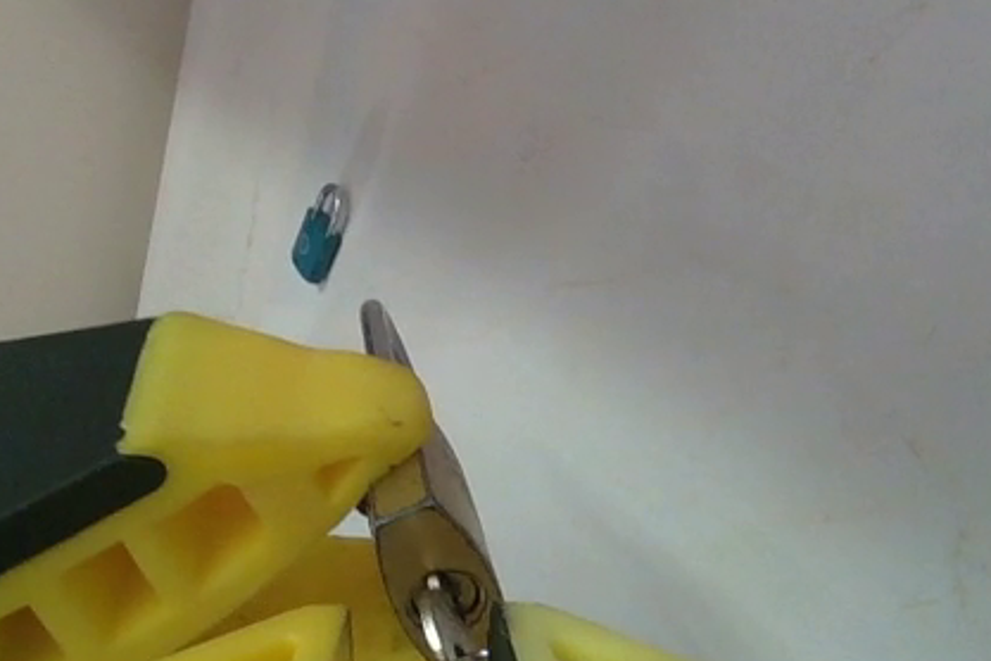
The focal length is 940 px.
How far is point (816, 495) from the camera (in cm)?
19.3
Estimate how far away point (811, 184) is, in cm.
20.1
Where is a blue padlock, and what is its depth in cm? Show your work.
Pixel: (317, 243)
Edges: (304, 277), (339, 189)
Size in pixels = sqrt((339 - 304)**2 + (277 - 189)**2) = 95 px
Real size ~ 4.1 cm
Distance = focal length * real size / size in pixels = 940 * 4.1 / 95 = 40.6 cm
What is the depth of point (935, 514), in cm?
17.1
